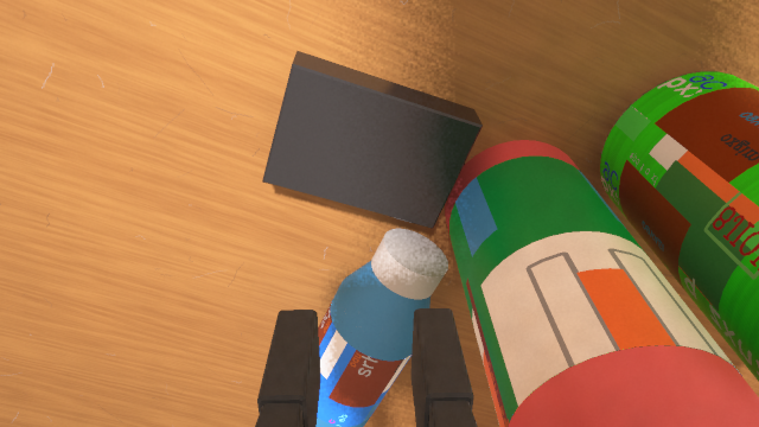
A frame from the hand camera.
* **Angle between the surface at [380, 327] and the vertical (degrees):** 63 degrees
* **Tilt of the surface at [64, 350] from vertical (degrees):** 90 degrees
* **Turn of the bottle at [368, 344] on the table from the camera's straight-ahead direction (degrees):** 27 degrees
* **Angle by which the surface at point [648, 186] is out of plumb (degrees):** 0 degrees
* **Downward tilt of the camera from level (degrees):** 57 degrees
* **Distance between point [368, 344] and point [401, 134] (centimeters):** 9 cm
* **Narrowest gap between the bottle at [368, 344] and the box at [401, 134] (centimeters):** 1 cm
